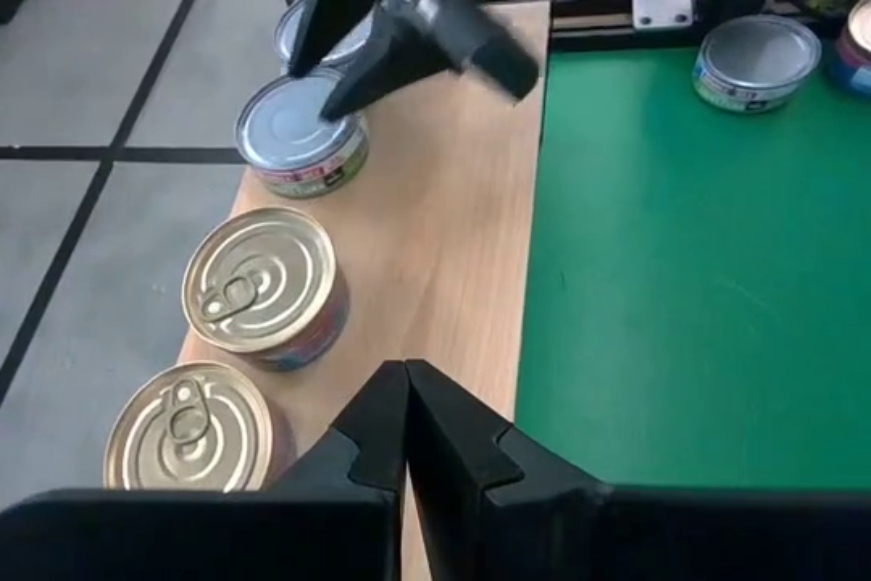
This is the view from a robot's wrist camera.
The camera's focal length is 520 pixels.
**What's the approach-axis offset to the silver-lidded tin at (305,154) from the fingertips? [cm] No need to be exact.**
It's 22cm.

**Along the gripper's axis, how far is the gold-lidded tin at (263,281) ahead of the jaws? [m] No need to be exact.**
About 0.16m, forward only.

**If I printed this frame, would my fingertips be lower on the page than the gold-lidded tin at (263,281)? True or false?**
True.

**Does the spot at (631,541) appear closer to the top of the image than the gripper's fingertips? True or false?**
False.

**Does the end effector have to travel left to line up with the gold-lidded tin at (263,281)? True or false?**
True.

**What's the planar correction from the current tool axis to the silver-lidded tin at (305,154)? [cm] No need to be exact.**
Move 4cm to the left and 3cm up.

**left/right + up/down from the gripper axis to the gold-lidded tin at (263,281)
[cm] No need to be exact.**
You'd move 6cm to the left and 3cm down.

